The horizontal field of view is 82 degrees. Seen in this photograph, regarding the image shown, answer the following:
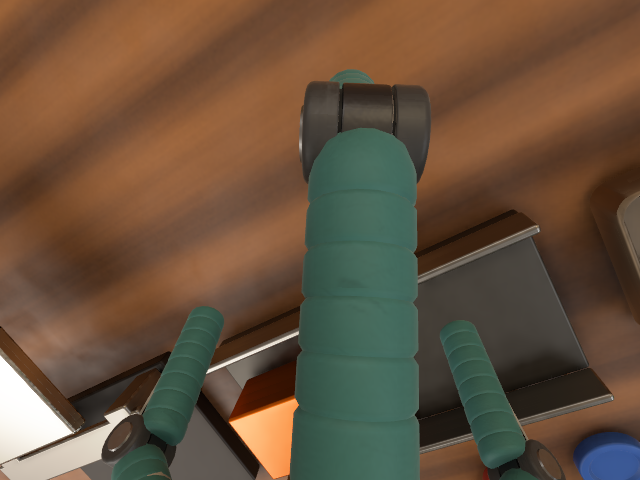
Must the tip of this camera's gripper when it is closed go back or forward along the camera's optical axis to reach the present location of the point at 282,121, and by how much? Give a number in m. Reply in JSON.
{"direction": "forward", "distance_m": 0.066}

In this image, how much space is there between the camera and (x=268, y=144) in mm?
202

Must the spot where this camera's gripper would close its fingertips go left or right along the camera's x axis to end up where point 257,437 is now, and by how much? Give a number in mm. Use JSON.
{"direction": "left", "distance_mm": 42}

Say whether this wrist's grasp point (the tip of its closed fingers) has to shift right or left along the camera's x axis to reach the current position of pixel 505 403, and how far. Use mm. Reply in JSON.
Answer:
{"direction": "right", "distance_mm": 51}

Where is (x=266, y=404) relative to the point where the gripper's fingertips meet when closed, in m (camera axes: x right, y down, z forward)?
(-0.036, 0.081, 0.073)

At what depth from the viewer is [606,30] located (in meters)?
0.16

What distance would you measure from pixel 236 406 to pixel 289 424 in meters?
0.04

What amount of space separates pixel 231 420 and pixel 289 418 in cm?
3.5

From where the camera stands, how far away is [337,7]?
17.4cm

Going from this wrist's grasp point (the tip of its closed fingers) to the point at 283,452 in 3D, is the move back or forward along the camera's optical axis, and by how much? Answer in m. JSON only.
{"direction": "forward", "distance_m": 0.081}

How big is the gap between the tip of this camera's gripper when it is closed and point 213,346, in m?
0.05

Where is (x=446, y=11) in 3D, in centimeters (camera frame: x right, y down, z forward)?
(5.8, -10.4, 16.8)

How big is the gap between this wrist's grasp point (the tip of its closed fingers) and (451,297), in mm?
100

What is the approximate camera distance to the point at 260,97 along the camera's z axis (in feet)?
0.64

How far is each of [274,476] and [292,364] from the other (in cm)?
6.5

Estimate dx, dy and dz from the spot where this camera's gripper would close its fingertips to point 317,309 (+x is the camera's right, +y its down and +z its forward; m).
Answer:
(-0.006, -0.002, -0.091)

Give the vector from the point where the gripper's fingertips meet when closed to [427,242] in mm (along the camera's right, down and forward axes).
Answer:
(54, -8, 77)

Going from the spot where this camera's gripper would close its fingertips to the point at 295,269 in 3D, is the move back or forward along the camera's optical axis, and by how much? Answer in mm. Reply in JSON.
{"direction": "forward", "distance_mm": 95}

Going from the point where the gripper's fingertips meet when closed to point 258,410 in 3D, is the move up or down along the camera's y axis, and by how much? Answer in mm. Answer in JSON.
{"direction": "down", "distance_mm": 85}

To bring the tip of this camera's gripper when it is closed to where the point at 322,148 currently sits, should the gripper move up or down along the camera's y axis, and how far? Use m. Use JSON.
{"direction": "up", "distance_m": 0.020}
